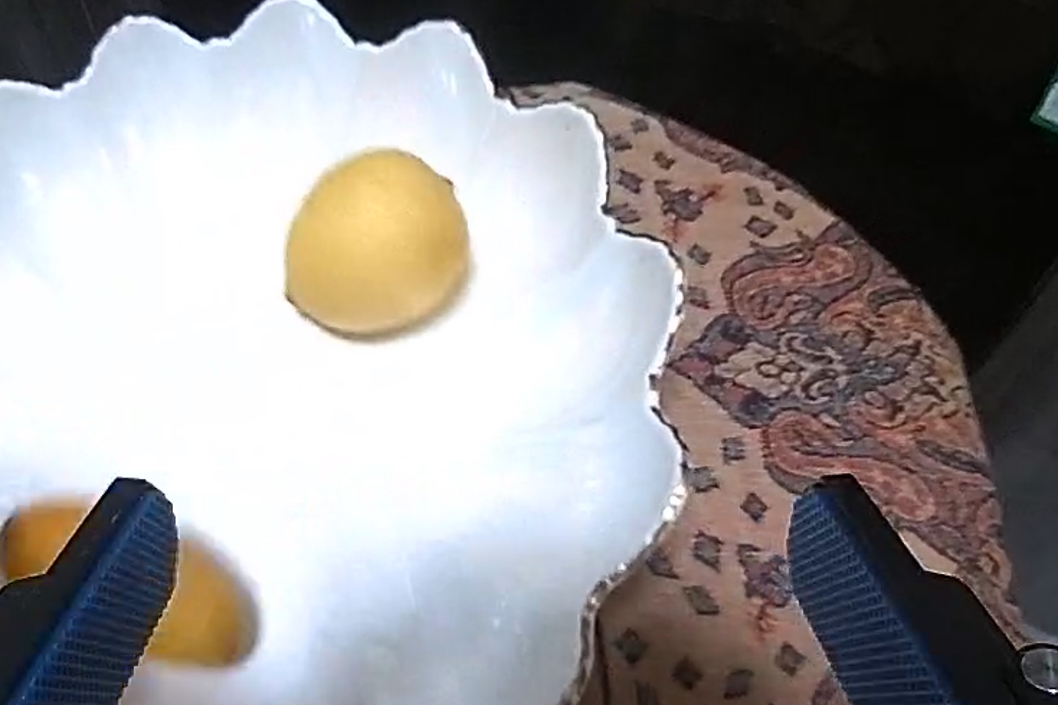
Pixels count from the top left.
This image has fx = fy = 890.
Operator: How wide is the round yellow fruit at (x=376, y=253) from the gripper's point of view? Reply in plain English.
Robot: Roughly 5.8 centimetres.
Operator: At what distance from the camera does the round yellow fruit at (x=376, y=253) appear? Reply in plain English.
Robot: Roughly 26.8 centimetres.
